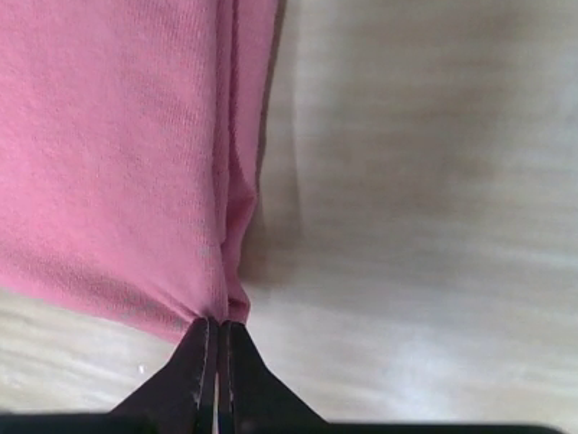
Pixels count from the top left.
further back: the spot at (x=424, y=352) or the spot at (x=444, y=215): spot at (x=424, y=352)
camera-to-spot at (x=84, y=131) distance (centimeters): 15
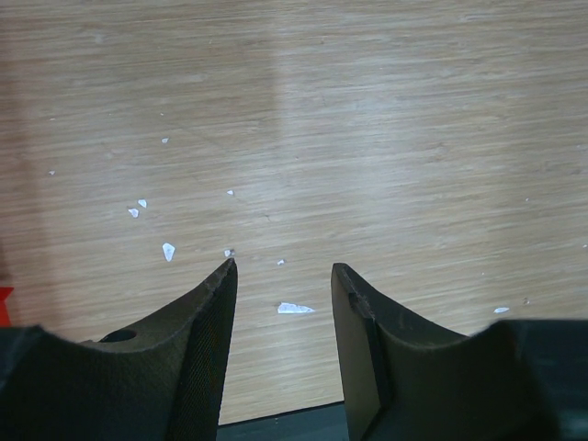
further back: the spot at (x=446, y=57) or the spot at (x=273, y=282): spot at (x=273, y=282)
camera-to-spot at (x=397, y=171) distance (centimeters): 29
